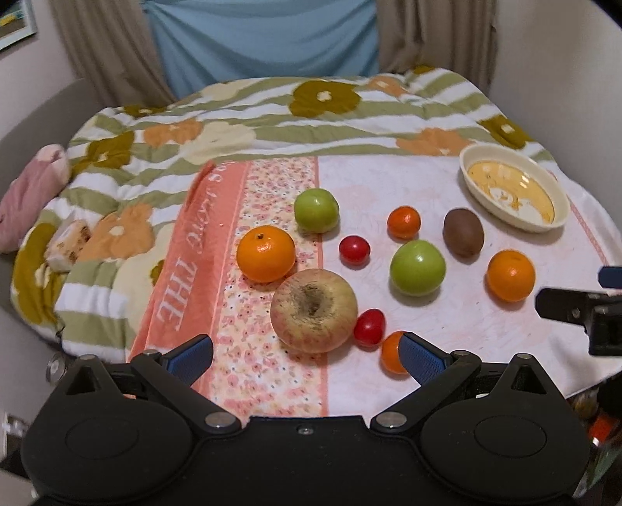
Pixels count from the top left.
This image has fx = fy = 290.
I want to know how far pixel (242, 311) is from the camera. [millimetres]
292
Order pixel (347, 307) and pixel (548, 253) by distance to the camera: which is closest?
pixel (347, 307)
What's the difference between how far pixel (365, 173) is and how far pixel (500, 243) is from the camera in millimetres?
95
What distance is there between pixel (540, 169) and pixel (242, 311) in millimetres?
520
